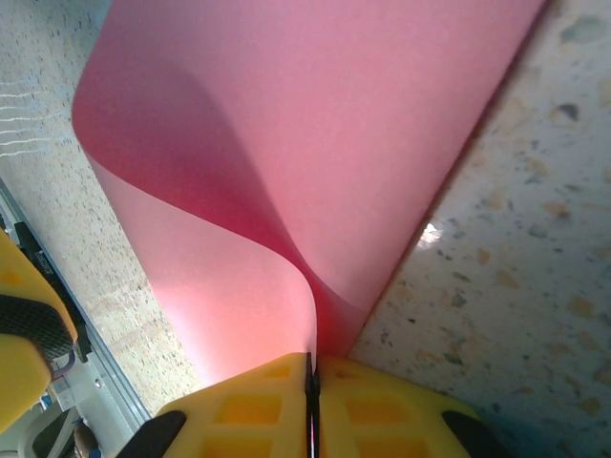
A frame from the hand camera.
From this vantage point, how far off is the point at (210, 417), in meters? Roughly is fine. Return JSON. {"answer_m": 0.06}
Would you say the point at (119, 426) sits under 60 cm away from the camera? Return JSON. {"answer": true}
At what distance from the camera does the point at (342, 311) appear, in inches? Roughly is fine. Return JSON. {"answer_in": 3}
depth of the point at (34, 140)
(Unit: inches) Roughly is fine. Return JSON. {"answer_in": 10}
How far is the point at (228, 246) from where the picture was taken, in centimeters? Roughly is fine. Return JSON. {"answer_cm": 10}
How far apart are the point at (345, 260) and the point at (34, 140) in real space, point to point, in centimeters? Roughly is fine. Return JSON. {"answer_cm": 28}
